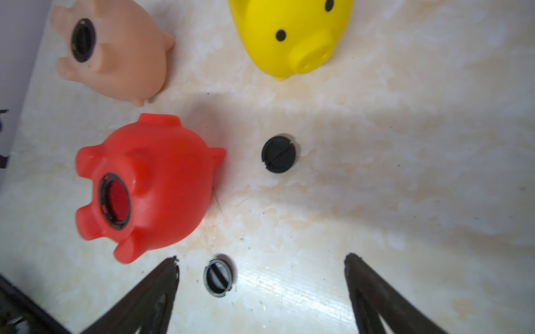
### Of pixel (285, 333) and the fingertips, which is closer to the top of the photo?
The fingertips

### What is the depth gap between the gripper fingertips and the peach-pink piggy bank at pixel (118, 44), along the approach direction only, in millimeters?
171 millimeters

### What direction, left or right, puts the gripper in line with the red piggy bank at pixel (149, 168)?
Left

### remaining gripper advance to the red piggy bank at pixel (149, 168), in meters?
0.065 meters

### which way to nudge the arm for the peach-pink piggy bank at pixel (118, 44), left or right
Left

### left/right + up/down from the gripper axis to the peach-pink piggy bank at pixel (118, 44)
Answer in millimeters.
Left by 158 millimeters / up by 102 millimeters

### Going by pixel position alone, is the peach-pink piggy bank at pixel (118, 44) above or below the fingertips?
Above

